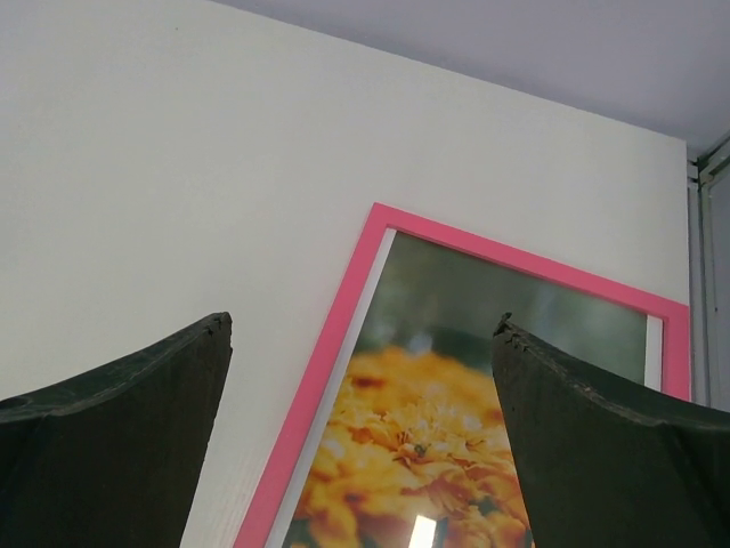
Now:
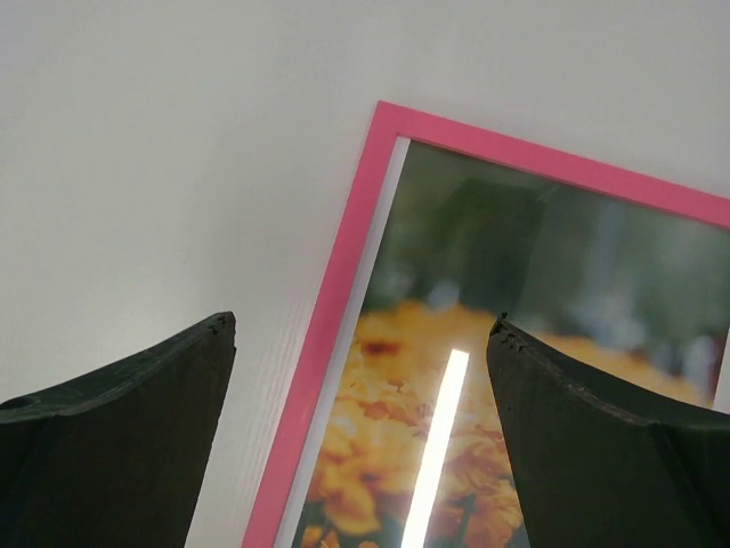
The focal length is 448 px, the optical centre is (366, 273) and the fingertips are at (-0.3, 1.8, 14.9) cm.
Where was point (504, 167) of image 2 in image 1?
[470, 255]
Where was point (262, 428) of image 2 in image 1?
[259, 448]
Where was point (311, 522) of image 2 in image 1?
[296, 539]
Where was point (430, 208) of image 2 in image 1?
[411, 279]
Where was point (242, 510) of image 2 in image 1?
[231, 528]
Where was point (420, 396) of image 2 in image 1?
[400, 425]
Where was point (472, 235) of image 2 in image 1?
[443, 301]
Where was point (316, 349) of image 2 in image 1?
[313, 380]
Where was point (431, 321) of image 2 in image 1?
[410, 363]
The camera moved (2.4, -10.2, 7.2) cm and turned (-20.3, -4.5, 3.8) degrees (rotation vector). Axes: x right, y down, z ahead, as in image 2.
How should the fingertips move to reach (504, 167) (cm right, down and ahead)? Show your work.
Same point in image 1: (470, 255)
Lens distortion: small
Without the rotation = (470, 255) rotated by (20.3, 4.5, -3.8) degrees = (512, 75)
Parallax in y = 75 - 167 = -92 px
Pixels from centre = 75 - 273 = -198 px
Depth = (focal length * move down - pixels from centre * move ahead) / parallax = (448 * (-10.2) - (-198) * 7.2) / (-92) = (-4569.6 - (-1425.6)) / (-92) = -3144 / (-92) = 34.2 cm
Right of the camera = (x - centre x) * depth / focal length = (504 - 366) * 34.2 / 448 = 10.5 cm
Down from the camera = (y - centre y) * depth / focal length = (167 - 273) * 34.2 / 448 = -8.1 cm
Offset = (right, down, depth) - fingertips = (10.5, -8.1, 34.2) - (-0.3, 1.8, 14.9) = (10.8, -9.9, 19.3) cm
Between the fingers? no
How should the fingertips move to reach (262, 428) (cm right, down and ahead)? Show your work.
Same point in image 1: (259, 448)
Lens distortion: small
Without the rotation = (259, 448) rotated by (20.3, 4.5, -3.8) degrees = (308, 285)
Parallax in y = 285 - 428 = -143 px
Pixels from centre = 285 - 273 = 12 px
Depth = (focal length * move down - pixels from centre * move ahead) / parallax = (448 * (-10.2) - 12 * 7.2) / (-143) = (-4569.6 - 86.4) / (-143) = -4656 / (-143) = 32.6 cm
Right of the camera = (x - centre x) * depth / focal length = (262 - 366) * 32.6 / 448 = -7.6 cm
Down from the camera = (y - centre y) * depth / focal length = (428 - 273) * 32.6 / 448 = 11.3 cm
Offset = (right, down, depth) - fingertips = (-7.6, 11.3, 32.6) - (-0.3, 1.8, 14.9) = (-7.3, 9.5, 17.7) cm
Between the fingers? no
